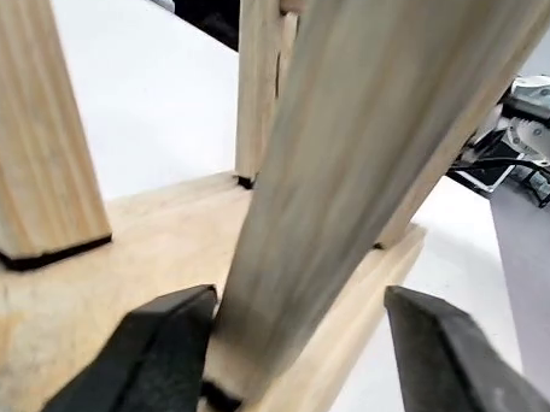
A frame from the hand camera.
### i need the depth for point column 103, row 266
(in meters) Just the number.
0.129

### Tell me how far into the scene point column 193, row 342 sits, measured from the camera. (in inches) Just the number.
3.1

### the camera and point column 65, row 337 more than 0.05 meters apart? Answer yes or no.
yes

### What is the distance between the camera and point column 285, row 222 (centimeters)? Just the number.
6.8

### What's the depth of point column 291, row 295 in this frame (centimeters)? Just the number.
7.5

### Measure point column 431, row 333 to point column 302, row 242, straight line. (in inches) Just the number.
1.2

